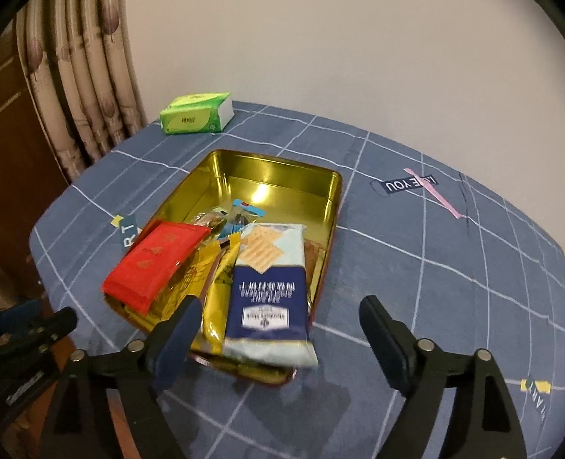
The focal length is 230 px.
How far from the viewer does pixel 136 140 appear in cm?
42.1

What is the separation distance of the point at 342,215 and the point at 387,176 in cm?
13.6

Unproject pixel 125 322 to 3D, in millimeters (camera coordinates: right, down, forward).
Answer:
(-162, 95, 184)

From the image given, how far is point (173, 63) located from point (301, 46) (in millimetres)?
428

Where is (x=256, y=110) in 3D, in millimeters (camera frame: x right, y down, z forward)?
(-60, -284, 495)

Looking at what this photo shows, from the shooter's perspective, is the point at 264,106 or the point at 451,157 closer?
the point at 451,157

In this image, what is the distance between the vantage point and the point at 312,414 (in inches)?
5.71

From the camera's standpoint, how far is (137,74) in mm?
602

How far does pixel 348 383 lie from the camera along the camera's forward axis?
163 mm

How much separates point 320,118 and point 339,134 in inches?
3.20

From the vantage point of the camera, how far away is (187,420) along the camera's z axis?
0.434 ft

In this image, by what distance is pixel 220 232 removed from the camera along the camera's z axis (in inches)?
9.57

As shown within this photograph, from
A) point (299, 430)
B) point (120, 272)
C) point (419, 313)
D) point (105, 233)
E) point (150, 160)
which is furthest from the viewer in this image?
point (150, 160)

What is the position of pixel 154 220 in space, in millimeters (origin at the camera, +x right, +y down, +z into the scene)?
(-133, -10, 214)

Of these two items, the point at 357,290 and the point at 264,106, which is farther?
the point at 264,106

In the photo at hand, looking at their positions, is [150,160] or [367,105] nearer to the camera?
[150,160]

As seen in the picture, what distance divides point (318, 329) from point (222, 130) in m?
0.401

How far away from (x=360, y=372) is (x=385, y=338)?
5.15 inches

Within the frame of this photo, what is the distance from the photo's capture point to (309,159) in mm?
362

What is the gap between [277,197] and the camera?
301mm

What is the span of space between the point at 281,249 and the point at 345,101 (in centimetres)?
41.0

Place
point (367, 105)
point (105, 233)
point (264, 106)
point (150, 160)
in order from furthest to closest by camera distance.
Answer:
1. point (264, 106)
2. point (367, 105)
3. point (150, 160)
4. point (105, 233)

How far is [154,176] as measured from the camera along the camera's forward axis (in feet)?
1.076
